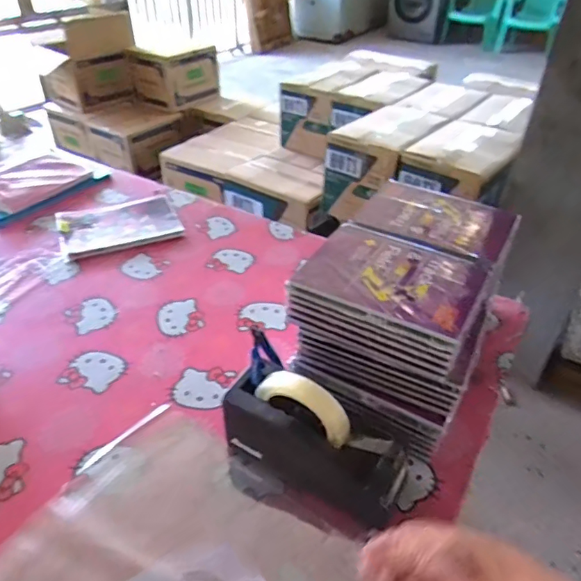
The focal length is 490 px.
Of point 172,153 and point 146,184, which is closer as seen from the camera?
point 146,184

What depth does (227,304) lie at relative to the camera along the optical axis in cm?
80.2

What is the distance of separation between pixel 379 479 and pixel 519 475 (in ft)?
4.08

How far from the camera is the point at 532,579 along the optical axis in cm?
37.9

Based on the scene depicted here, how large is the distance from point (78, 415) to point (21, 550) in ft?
0.54

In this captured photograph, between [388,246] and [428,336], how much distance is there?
16.0cm

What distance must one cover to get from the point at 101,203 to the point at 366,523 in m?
0.87

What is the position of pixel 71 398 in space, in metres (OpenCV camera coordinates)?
(-0.286, 0.141, 0.645)

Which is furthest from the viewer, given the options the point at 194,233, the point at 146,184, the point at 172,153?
the point at 172,153

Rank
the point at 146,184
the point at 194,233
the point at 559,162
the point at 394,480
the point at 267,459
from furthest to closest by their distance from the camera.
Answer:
1. the point at 559,162
2. the point at 146,184
3. the point at 194,233
4. the point at 267,459
5. the point at 394,480

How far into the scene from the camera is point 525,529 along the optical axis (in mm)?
1379

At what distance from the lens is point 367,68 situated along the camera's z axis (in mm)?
2234

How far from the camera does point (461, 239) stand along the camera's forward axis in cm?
63.7

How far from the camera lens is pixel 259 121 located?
8.707 feet

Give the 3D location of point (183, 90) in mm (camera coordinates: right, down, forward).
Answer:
(-589, -1097, 2711)

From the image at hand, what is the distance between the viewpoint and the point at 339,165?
1652 millimetres

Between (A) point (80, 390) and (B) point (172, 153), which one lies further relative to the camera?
(B) point (172, 153)

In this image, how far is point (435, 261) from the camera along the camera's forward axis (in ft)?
1.94

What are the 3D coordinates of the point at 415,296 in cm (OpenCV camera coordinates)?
(13.8, 0.7, 54.5)

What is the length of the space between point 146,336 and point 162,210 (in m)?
0.38

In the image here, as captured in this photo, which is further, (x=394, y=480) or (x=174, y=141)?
(x=174, y=141)

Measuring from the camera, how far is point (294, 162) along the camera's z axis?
7.139 feet

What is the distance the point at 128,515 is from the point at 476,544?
0.35 metres
